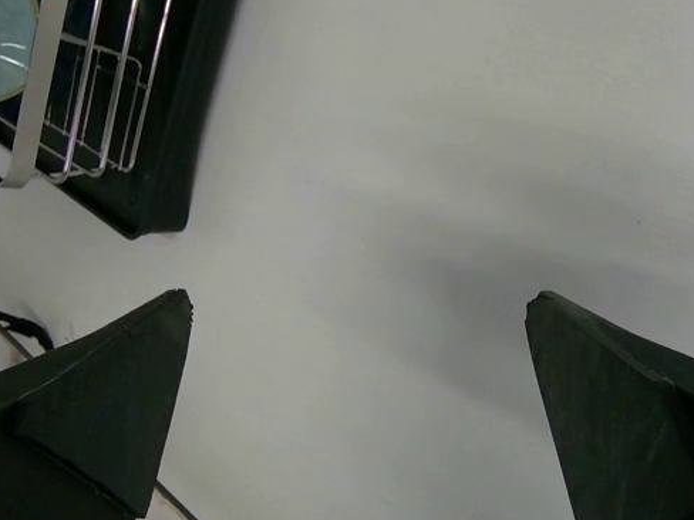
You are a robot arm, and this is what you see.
> Relative to the gripper, how far over to the left or right is the rack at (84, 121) in centimetres?
20.6 centimetres left, roughly.
> What's the distance to the rack from the camera position in centimetres?
Its depth is about 41.3 centimetres.
